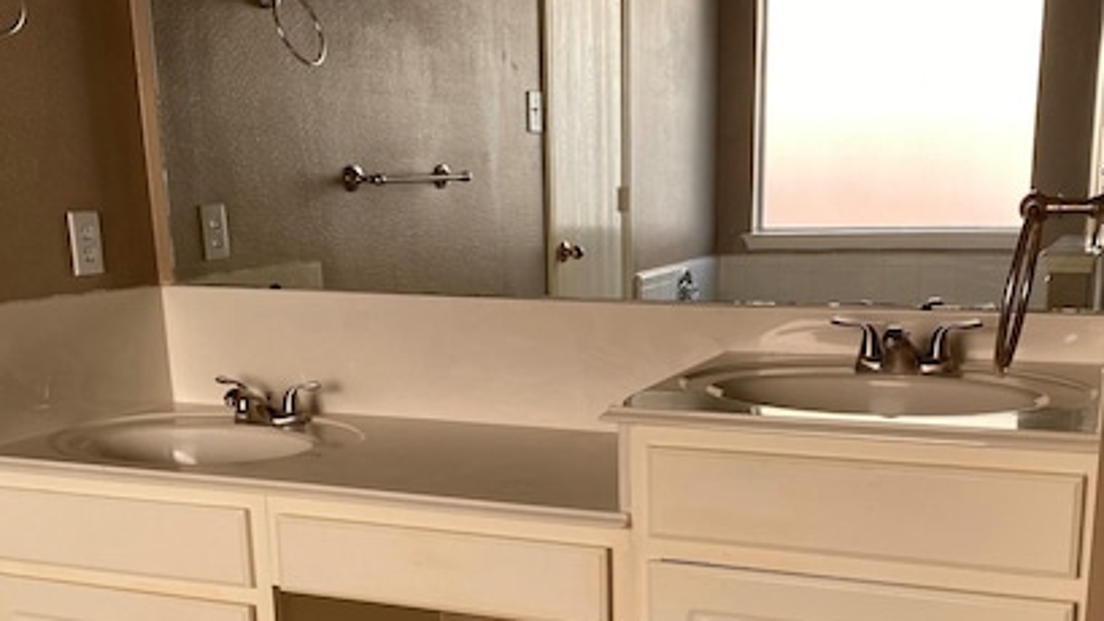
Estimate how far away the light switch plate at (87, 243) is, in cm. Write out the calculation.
Endpoints: (82, 210), (89, 277)
Actual size ≈ 11.5 cm
Apparent size = √((89 − 82)² + (277 − 210)²) = 67 px
Focal length ≈ 1300 px
Depth = focal length × actual size / apparent size = 1300 × 11.5 / 67 = 223.1 cm
